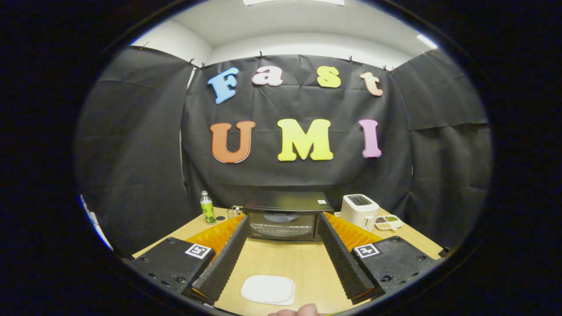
In terms of distance to the camera, which is greater: the green bottle located at column 207, row 207 or the wooden table located at column 285, row 259?
green bottle
In terms of distance to the camera, which is greater: pixel column 279, row 98 or the white pop-up toaster located at column 360, row 210?
pixel column 279, row 98
In terms of distance to the camera, which is greater: pixel column 308, row 96 or the black toaster oven located at column 287, row 215?
pixel column 308, row 96
In terms of distance to the camera, which is greater: pixel column 315, row 224 or pixel column 347, row 205?
pixel column 347, row 205
